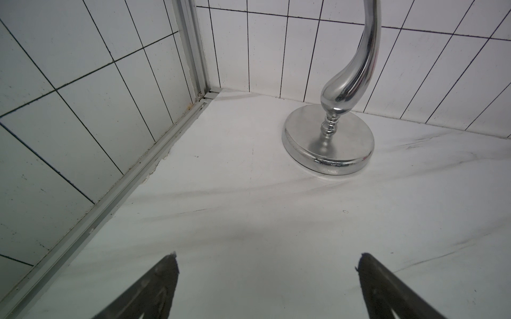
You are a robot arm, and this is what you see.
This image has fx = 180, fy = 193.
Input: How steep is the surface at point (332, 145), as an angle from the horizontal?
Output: Approximately 5 degrees
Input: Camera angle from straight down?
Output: Approximately 44 degrees
